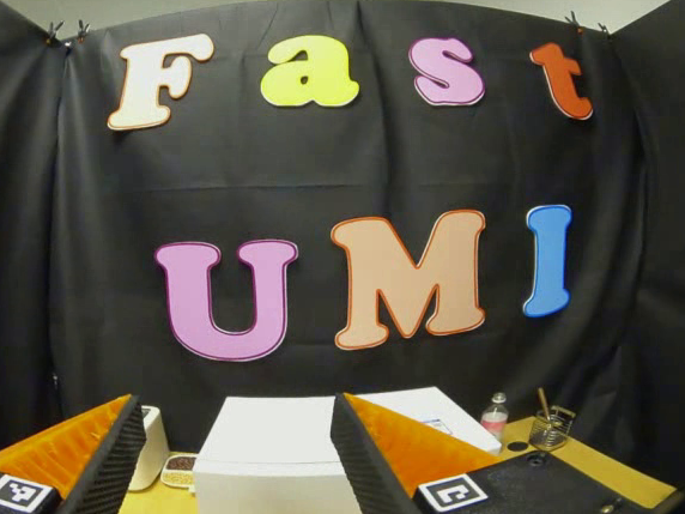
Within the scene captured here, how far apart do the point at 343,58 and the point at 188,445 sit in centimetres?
112.3

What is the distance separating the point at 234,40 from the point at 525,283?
0.967 meters

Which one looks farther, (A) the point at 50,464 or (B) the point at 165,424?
(B) the point at 165,424

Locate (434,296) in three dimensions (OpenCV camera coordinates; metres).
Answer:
(0.196, 0.094, 0.792)

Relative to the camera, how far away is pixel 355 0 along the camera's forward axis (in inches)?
31.60

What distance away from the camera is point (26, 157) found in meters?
0.641

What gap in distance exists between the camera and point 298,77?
78.4 centimetres

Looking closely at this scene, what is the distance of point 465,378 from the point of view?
2.695 ft

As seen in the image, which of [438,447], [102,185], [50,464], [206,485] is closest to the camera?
[50,464]

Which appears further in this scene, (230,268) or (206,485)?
(230,268)

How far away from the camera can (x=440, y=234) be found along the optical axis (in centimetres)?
78.2

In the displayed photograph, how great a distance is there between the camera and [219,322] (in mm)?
765

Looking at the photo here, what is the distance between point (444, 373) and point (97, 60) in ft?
4.157

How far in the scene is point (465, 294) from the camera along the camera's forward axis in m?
0.801

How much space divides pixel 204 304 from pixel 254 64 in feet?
2.106

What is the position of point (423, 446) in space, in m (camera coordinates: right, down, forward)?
(0.033, 0.074, 0.119)

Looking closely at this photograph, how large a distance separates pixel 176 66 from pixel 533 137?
0.914 metres

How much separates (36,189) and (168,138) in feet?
1.202

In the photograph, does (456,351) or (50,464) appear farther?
(456,351)

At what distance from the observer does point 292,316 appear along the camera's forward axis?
763mm

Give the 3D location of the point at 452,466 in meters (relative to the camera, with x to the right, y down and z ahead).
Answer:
(0.040, 0.075, 0.103)

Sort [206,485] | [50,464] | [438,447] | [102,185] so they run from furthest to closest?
1. [102,185]
2. [206,485]
3. [438,447]
4. [50,464]

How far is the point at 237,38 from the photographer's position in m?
0.784
